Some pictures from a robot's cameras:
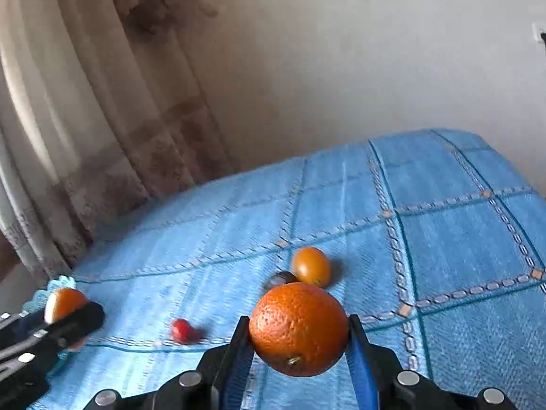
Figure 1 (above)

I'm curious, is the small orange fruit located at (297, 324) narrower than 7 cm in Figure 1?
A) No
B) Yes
B
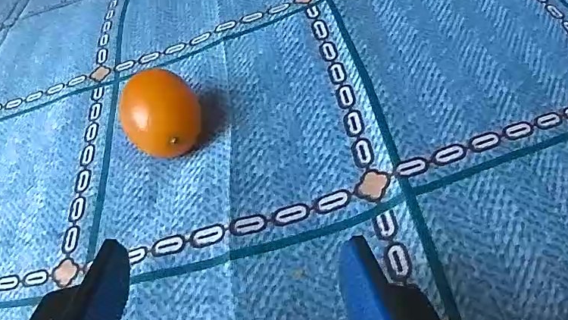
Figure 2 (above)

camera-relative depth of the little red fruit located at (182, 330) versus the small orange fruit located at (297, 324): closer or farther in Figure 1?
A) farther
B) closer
A
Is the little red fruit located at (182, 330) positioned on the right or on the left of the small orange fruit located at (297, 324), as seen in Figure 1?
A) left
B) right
A
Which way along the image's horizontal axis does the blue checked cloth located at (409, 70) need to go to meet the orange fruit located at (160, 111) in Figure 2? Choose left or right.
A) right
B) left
B
